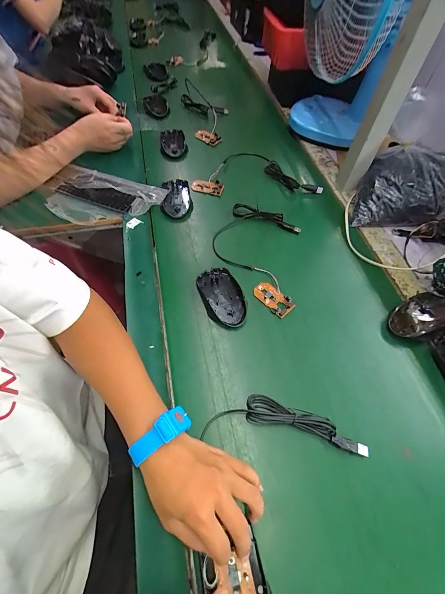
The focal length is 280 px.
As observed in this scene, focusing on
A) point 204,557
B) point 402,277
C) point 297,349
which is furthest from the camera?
point 402,277

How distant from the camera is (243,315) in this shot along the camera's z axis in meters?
0.442

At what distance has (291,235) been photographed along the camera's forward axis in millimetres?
552

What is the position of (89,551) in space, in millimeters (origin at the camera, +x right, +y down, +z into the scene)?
(-197, 377, 412)

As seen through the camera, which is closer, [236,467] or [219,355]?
[236,467]

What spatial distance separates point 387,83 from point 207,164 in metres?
0.452

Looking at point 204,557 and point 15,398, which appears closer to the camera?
point 15,398

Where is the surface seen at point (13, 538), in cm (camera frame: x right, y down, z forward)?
(-23.5, 27.2, 31.3)

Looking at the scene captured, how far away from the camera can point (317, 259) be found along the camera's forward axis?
1.703ft

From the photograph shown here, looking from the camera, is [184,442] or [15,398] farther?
[184,442]

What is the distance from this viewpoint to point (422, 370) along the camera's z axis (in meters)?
0.416

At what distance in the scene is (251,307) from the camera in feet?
1.508

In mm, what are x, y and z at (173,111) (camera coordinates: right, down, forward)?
(-144, -539, 809)

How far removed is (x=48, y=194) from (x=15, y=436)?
0.508m

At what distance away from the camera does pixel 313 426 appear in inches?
14.02

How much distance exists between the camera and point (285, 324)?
449 mm

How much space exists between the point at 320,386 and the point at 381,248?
0.979 ft

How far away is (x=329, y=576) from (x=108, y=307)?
412 mm

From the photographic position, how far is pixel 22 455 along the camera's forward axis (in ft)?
0.917

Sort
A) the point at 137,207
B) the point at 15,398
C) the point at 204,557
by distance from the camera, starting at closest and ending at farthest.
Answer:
the point at 15,398
the point at 204,557
the point at 137,207

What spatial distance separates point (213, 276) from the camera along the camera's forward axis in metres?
0.480

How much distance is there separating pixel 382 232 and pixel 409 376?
28.9cm

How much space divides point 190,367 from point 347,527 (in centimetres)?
26.7
